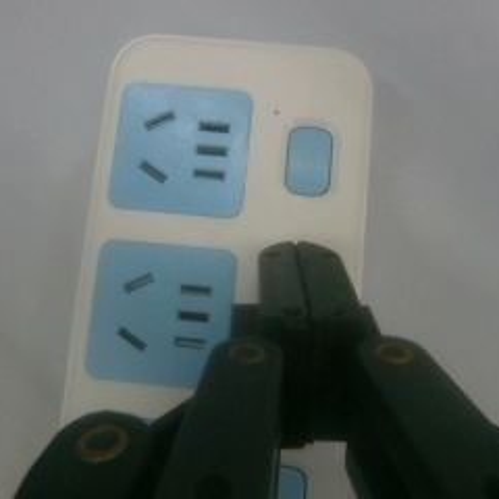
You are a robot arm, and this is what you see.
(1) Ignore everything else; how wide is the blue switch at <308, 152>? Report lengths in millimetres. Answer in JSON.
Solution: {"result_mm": 11}
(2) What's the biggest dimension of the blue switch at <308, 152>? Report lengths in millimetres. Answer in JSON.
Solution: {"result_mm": 18}
